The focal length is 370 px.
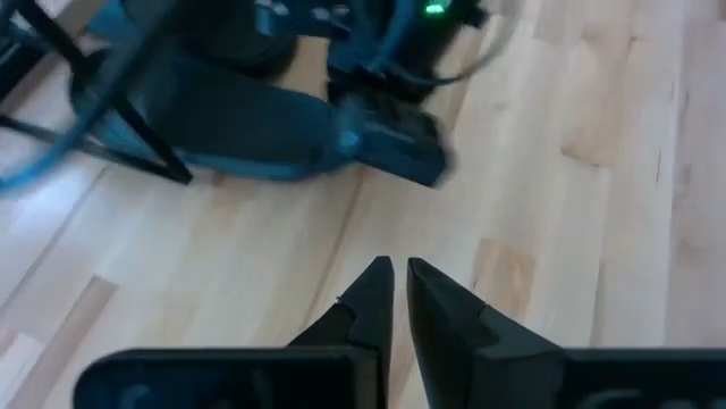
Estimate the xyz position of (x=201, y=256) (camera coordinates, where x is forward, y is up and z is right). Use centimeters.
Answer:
(28.3, -3.7, -12.8)

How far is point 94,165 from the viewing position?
31.3cm

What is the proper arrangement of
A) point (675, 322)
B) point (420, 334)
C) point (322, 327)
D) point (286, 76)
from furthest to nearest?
1. point (286, 76)
2. point (675, 322)
3. point (420, 334)
4. point (322, 327)

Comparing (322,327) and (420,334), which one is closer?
(322,327)

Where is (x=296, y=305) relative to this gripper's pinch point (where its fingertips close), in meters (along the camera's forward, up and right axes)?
(0.160, -0.052, -0.061)

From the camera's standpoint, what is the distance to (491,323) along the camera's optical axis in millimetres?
66

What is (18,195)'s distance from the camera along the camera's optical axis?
0.303 m

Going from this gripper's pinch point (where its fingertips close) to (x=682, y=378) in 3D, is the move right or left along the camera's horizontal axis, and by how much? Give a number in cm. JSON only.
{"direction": "right", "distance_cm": 2.1}

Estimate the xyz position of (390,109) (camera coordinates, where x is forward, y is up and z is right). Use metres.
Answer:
(0.167, 0.045, 0.011)

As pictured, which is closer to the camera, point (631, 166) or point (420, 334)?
point (420, 334)

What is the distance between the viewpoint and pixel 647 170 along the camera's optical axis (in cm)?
30.2

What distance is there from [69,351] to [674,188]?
0.478 metres

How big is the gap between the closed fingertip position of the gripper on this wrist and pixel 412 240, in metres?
0.176

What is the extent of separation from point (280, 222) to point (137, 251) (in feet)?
0.372

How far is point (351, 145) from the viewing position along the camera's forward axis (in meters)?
0.160

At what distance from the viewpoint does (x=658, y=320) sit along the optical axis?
25.9 cm

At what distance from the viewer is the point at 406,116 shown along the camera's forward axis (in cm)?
16.6

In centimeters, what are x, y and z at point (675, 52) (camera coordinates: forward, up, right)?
(35.1, 14.9, 29.8)

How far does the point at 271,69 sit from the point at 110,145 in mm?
153

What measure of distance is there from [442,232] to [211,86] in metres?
0.223

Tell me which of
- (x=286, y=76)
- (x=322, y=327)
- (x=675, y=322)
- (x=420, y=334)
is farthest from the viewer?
(x=286, y=76)

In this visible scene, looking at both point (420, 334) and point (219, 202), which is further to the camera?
point (219, 202)

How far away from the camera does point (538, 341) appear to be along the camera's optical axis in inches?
2.40

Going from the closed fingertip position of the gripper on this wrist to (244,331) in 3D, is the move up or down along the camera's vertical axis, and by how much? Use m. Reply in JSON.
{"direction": "down", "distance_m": 0.069}

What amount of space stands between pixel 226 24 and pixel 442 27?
8.99 inches

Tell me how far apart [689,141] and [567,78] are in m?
0.113

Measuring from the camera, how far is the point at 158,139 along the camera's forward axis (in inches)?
10.60
